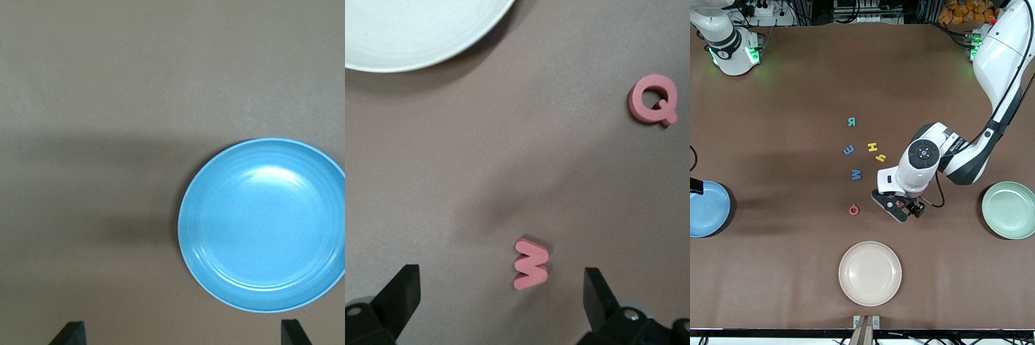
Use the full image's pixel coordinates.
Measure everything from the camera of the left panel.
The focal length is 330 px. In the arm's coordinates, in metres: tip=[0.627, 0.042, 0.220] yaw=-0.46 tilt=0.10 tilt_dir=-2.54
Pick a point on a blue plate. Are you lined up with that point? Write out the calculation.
Blue plate: pixel (270, 225)
Where the gripper would land: (203, 218)
Gap right in the picture ≈ 0.076 m
Gap up in the picture ≈ -0.008 m
Picture right, in the arm's axes = (cos(yaw), sin(yaw)) = (cos(-0.46), sin(-0.46)) = (0.896, -0.444)
Picture up, in the arm's axes = (-sin(yaw), cos(yaw)) = (0.444, 0.896)
Move = gap right × picture right + gap up × picture up = 0.076 × (0.896, -0.444) + (-0.008) × (0.444, 0.896) = (0.065, -0.041) m
Goal = tip + move = (0.627, 0.042) + (0.065, -0.041) = (0.692, 0.001) m
Distance to move = √(0.065² + (-0.041)²) = 0.077 m
Lined up (within 0.02 m)? 0.077 ≥ 0.02, so no
